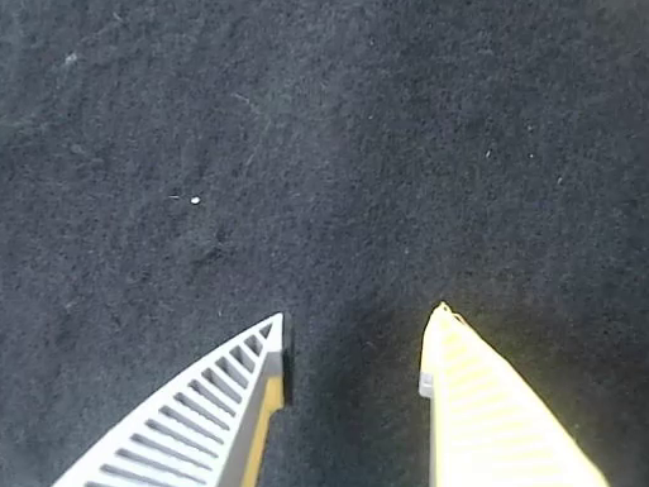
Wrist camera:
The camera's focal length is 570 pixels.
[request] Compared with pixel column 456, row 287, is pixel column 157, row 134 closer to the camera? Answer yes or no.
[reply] No.
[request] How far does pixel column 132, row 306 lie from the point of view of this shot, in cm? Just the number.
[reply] 16.0
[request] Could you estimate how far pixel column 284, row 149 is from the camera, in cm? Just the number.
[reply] 15.6
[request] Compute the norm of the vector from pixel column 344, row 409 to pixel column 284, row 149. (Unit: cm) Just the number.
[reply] 7.0
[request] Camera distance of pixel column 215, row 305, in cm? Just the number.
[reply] 15.5
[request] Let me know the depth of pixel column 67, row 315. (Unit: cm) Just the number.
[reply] 16.4
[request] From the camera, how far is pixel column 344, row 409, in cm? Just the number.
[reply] 14.3
